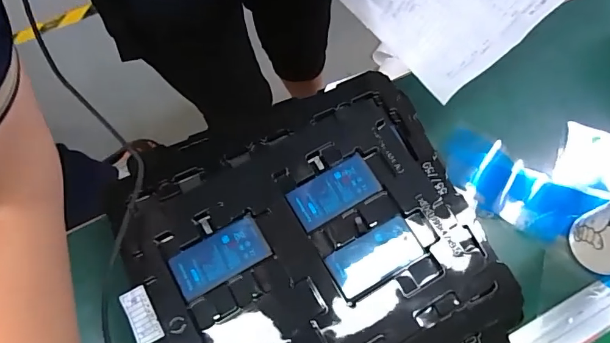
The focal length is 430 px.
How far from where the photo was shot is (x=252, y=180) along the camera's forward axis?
43.8cm

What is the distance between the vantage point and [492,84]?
51.4cm

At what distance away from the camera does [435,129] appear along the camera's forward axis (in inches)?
18.93

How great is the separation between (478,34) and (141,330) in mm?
404

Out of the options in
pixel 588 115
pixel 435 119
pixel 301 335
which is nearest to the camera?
pixel 301 335

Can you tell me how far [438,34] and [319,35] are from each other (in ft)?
1.549

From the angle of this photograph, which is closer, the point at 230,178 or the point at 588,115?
the point at 230,178

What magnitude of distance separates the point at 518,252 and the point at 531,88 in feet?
0.700

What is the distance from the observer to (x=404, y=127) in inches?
17.82

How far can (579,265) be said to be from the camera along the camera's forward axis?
1.395ft

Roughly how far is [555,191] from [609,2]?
28.7 cm

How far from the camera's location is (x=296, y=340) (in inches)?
14.64

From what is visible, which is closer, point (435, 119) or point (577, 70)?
point (435, 119)

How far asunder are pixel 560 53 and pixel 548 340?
1.189 feet

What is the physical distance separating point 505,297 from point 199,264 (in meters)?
0.280

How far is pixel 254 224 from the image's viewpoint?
16.03 inches

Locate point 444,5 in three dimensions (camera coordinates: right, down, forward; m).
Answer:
(0.134, -0.158, 0.414)

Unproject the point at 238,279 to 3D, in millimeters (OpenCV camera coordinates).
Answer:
(-60, 98, 393)

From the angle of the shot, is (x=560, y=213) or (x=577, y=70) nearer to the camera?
(x=560, y=213)

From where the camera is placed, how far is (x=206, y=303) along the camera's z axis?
0.388m

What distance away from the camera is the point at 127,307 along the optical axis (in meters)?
0.388

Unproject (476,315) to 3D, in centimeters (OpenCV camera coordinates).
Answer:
(15.3, 12.9, 38.0)

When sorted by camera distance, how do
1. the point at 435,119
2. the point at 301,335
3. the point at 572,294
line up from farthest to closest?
the point at 435,119
the point at 572,294
the point at 301,335
